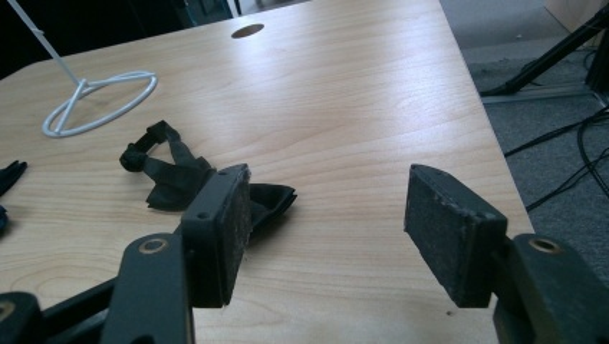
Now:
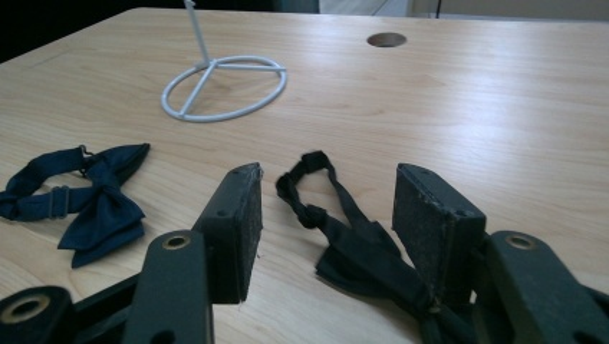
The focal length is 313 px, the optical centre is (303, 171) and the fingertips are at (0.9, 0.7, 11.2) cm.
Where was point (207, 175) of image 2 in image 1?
[77, 170]
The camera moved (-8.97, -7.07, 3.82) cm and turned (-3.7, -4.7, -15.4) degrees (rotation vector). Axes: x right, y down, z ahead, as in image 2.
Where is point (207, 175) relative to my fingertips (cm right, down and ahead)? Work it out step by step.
In image 1: (77, 170)
Lens distortion: small
Without the rotation = (77, 170) rotated by (3.7, 4.7, 15.4) degrees = (123, 96)
Shift in x = 123 - 207 = -84 px
Pixels from centre = 123 - 303 = -180 px
Depth = (focal length × move right - pixels from centre × move ahead) / shift = (313 × (-8.97) - (-180) × 3.82) / (-84) = (-2807.61 - (-687.6)) / (-84) = -2120.01 / (-84) = 25.2 cm
Right of the camera = (x - centre x) × depth / focal length = (207 - 303) × 25.2 / 313 = -7.7 cm
Down from the camera = (y - centre y) × depth / focal length = (175 - 171) × 25.2 / 313 = 0.3 cm
Offset = (right, down, depth) - fingertips = (-7.7, 0.3, 25.2) - (0.9, 0.7, 11.2) = (-8.6, -0.4, 14.0) cm
If I closed now, would that point be between the fingertips? no
